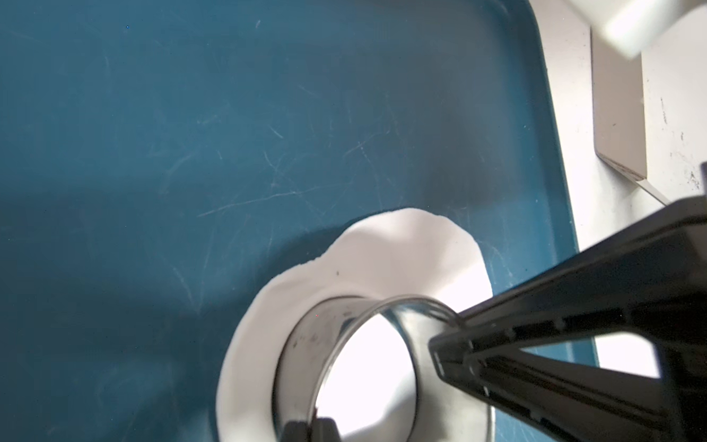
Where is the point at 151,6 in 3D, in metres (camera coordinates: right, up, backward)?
(-0.065, 0.065, -0.110)

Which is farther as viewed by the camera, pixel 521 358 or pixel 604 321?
pixel 521 358

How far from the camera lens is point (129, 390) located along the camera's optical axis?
0.093 meters

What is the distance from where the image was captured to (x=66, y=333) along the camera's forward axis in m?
0.087

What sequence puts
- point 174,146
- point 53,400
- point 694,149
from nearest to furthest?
point 53,400 < point 174,146 < point 694,149

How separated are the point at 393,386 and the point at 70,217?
0.119 m

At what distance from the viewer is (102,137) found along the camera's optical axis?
0.321 ft

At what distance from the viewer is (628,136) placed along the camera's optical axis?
28.2cm

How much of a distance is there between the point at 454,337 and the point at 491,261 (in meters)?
0.070

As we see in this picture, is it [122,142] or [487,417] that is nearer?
[122,142]

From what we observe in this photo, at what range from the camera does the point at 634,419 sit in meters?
0.101

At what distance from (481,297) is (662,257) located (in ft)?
0.289

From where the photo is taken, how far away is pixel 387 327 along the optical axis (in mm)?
137

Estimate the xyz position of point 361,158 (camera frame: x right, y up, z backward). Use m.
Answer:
(0.003, 0.023, -0.146)

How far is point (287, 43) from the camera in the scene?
0.135 meters

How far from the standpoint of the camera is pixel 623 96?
0.286 m

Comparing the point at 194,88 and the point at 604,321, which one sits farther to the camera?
the point at 194,88

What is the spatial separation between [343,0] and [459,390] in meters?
0.148

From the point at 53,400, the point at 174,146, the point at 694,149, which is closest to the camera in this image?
the point at 53,400

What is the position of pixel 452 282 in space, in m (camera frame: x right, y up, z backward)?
(0.042, -0.025, -0.160)

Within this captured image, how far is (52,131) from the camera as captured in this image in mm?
91

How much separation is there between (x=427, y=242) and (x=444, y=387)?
53 mm

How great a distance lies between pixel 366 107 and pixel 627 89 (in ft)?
0.806
